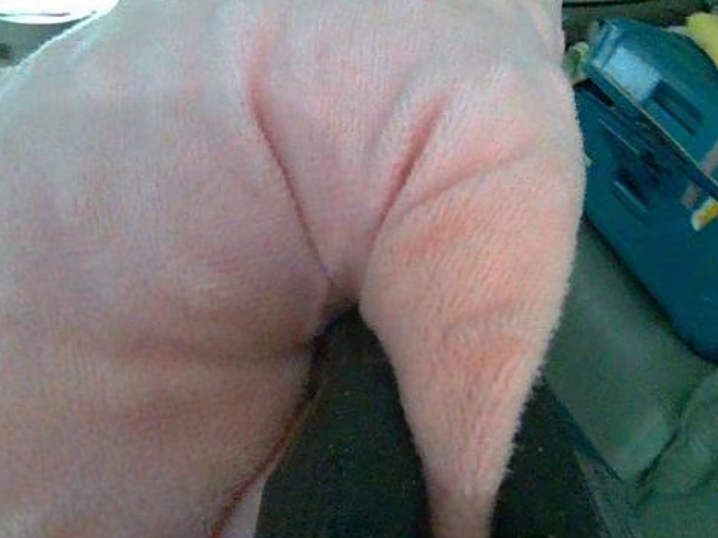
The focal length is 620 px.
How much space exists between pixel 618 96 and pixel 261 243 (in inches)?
39.72

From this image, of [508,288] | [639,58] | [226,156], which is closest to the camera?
[508,288]

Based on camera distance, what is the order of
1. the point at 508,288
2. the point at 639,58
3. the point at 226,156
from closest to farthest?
the point at 508,288, the point at 226,156, the point at 639,58

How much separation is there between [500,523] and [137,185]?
0.06 m

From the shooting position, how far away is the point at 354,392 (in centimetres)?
6.7

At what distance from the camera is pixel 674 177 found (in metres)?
0.82

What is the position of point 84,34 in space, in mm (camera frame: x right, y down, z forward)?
(-46, -40, 106)

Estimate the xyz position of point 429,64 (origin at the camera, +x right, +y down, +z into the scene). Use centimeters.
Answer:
(0.9, -2.6, 7.9)

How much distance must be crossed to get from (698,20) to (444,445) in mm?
1102

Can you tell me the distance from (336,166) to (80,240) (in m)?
0.03

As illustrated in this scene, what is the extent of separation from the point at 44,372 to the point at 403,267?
4.5cm

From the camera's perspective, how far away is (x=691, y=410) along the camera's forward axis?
690 mm

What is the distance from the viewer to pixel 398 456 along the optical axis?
0.194 feet

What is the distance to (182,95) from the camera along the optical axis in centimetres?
8.8

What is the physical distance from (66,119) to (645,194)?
91.0cm

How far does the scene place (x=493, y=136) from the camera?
0.07 metres

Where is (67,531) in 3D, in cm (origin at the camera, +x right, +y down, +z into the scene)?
(-3.4, 3.1, 7.1)

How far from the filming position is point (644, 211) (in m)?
0.87

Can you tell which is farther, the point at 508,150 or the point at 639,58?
the point at 639,58

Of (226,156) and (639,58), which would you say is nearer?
(226,156)

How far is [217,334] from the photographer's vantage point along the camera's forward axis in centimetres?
8.2

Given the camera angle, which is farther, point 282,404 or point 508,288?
point 282,404

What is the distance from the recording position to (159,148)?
0.278 ft
